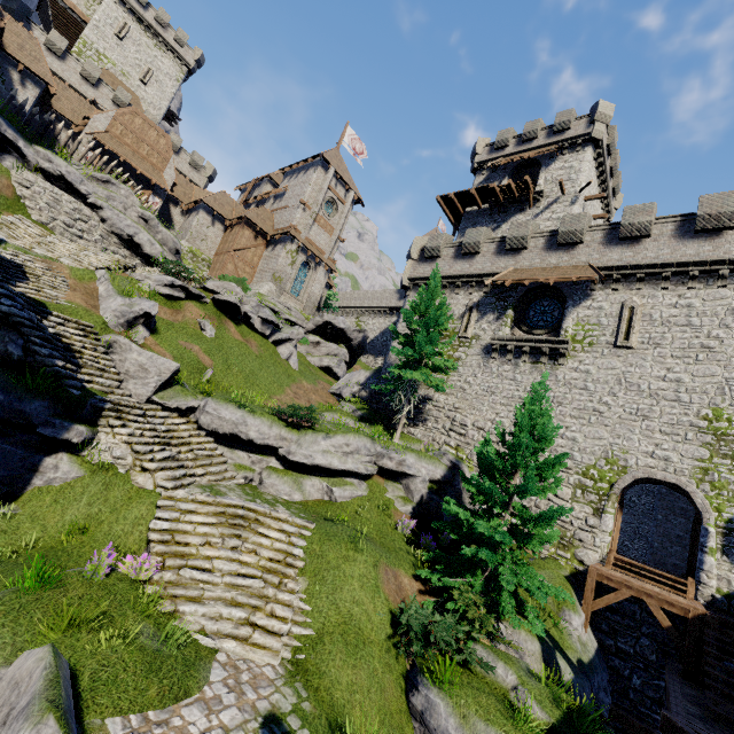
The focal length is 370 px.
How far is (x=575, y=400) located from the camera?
1833cm

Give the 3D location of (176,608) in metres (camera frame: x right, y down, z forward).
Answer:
(-3.97, 5.01, 7.62)

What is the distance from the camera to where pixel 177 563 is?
8.37 metres

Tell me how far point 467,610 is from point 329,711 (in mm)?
4493

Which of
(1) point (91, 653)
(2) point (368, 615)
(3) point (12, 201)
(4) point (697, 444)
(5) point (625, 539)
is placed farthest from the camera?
(5) point (625, 539)

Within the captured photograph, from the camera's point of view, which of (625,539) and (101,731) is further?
(625,539)

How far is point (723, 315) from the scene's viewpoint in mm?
16109

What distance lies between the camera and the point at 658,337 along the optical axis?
17219 mm

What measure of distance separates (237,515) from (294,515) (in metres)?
1.79

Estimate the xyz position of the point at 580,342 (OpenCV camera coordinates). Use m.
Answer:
(11.17, -1.29, 19.17)

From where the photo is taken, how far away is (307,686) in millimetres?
7148

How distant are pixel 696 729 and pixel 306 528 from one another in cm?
989

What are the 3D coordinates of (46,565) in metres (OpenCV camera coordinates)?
(-6.03, 3.74, 6.91)

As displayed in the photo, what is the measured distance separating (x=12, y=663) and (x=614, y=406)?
20.7 m

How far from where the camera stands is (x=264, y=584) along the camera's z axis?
8688 mm

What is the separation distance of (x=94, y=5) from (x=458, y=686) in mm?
70997

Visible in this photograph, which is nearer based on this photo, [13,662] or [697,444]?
[13,662]

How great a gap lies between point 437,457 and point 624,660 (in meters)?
9.65

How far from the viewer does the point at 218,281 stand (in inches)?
889

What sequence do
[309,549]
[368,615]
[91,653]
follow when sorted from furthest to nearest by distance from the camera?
[309,549] > [368,615] > [91,653]

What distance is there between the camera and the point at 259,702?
20.7ft

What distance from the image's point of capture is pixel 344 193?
39.3 m

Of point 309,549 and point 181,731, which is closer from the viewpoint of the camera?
point 181,731
